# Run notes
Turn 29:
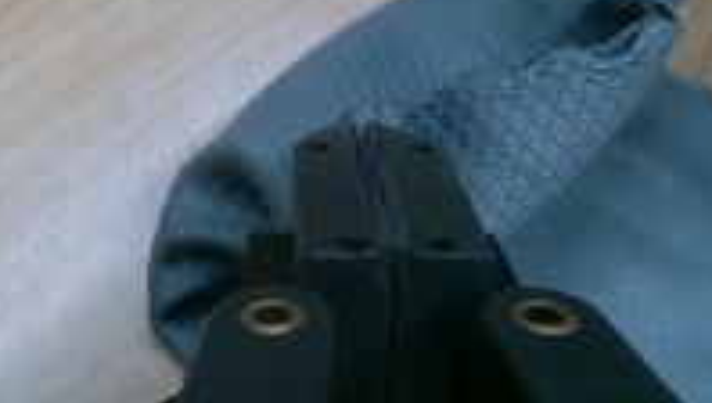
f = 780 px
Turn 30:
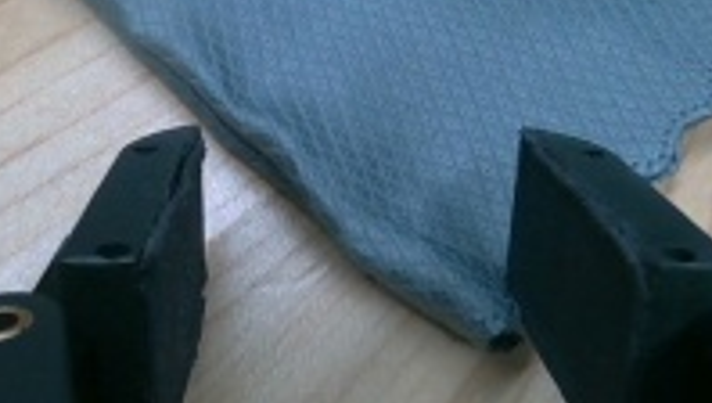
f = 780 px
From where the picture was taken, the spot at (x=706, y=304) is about 0.069m away.
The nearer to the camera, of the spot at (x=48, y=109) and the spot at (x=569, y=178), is the spot at (x=569, y=178).
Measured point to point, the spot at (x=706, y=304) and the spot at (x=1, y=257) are 0.088m apart.
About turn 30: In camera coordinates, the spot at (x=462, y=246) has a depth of 0.103m.
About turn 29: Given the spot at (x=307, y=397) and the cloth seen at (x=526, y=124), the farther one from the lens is the cloth seen at (x=526, y=124).
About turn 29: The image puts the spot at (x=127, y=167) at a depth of 0.143m.
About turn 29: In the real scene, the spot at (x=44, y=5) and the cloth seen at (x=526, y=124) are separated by 0.102m, point to point.
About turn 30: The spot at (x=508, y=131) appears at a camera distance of 0.108m.
